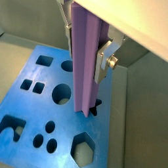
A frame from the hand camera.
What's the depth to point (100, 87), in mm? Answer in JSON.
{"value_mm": 239}
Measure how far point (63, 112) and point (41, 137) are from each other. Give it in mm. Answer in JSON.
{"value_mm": 54}
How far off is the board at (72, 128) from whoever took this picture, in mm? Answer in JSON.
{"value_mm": 193}
